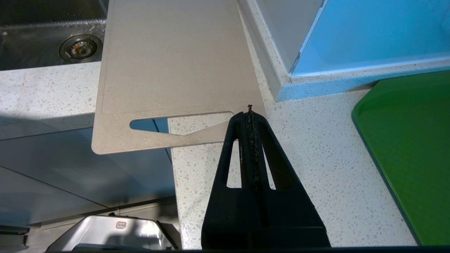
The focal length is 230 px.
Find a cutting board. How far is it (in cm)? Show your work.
Pixel: (175, 63)
Opposite edges: (99, 77), (256, 77)
Apparent span = 256 - 99 = 157 px
Real span: about 23.6 cm
Distance from the camera = focal length * real span / apparent span = 230 * 23.6 / 157 = 34.6 cm
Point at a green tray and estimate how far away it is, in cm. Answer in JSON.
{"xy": [411, 155], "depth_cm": 31.3}
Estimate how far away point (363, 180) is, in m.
0.289
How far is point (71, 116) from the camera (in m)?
0.310
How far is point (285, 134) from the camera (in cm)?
31.4
